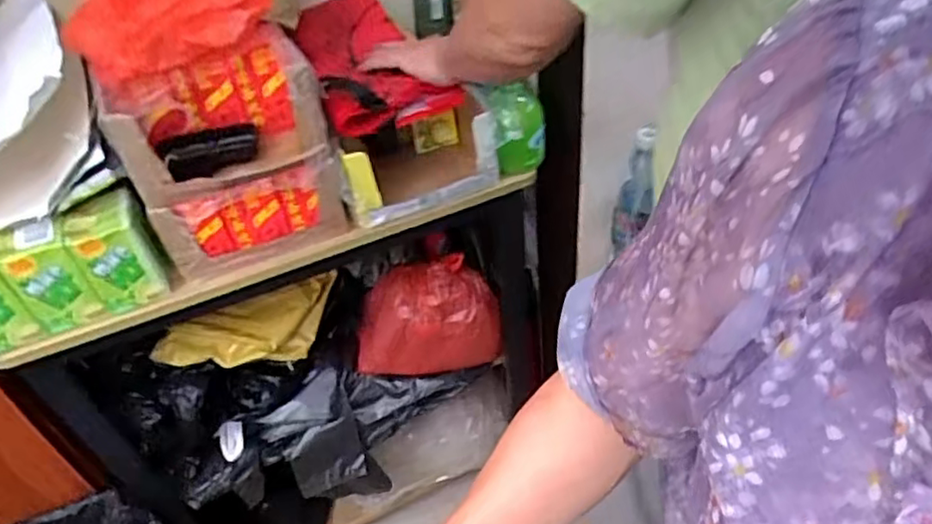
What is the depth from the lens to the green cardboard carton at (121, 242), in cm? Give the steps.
Edge pixels: (90, 199), (140, 306)
Actual size across the line of sight ≈ 13.3 cm
Apparent size = √((140 - 90)² + (306 - 199)²) = 118 px
Focal length ≈ 650 px
Depth = focal length × actual size / apparent size = 650 × 13.3 / 118 = 73.3 cm
